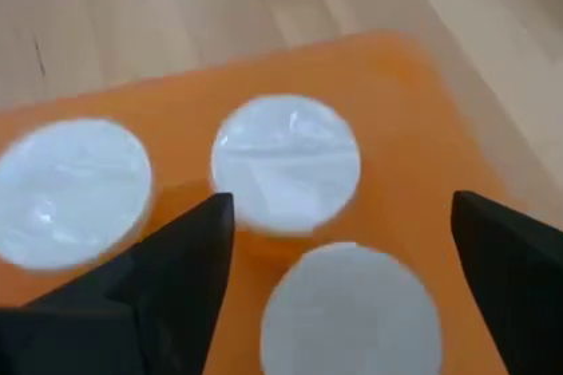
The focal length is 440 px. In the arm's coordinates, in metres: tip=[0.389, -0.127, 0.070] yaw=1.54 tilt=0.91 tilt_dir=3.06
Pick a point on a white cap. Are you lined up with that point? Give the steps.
White cap: at (67, 185)
Going straight down, the gripper lands at: (346, 231)
Gap right in the image: about -0.075 m
Gap up in the image: about 0.010 m
Image right, in the arm's axes = (cos(yaw), sin(yaw)) = (cos(1.54), sin(1.54)) = (0.031, 1.000)
Image up, in the arm's axes = (-sin(yaw), cos(yaw)) = (-1.000, 0.031)
Move = gap right * image right + gap up * image up = -0.075 * (0.031, 1.000) + 0.010 * (-1.000, 0.031) = (-0.012, -0.075) m
Target = tip + move = (0.389, -0.127) + (-0.012, -0.075) = (0.377, -0.202) m
Length of the move = sqrt((-0.012)^2 + (-0.075)^2) = 0.076 m
Lined up (within 0.02 m)? 0.076 >= 0.02, so no
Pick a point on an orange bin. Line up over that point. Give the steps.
Orange bin: at (368, 72)
Going straight down, the gripper lands at: (346, 231)
Gap right in the image: about 0.025 m
Gap up in the image: about 0.109 m
Image right, in the arm's axes = (cos(yaw), sin(yaw)) = (cos(1.54), sin(1.54)) = (0.031, 1.000)
Image up, in the arm's axes = (-sin(yaw), cos(yaw)) = (-1.000, 0.031)
Move = gap right * image right + gap up * image up = 0.025 * (0.031, 1.000) + 0.109 * (-1.000, 0.031) = (-0.108, 0.028) m
Target = tip + move = (0.389, -0.127) + (-0.108, 0.028) = (0.281, -0.099) m
Length of the move = sqrt((-0.108)^2 + 0.028^2) = 0.112 m
Lined up before the move (within 0.02 m)? 0.112 >= 0.02, so no
